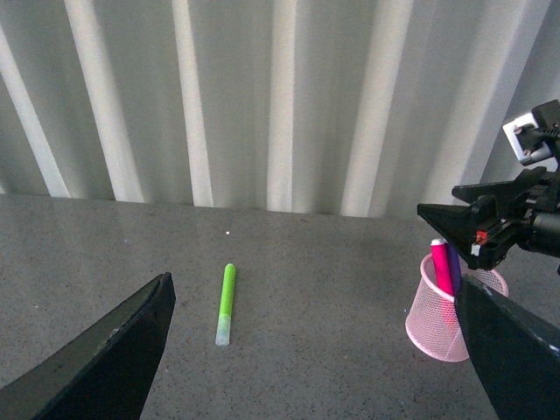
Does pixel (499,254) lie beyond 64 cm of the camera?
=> No
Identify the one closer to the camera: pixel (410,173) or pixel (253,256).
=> Pixel (253,256)
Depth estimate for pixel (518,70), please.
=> 52.0 cm
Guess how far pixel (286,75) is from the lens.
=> 53.4 cm
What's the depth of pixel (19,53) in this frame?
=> 53.7 cm
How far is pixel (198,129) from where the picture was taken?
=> 59.1 cm
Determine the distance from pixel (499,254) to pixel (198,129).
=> 47.5 cm
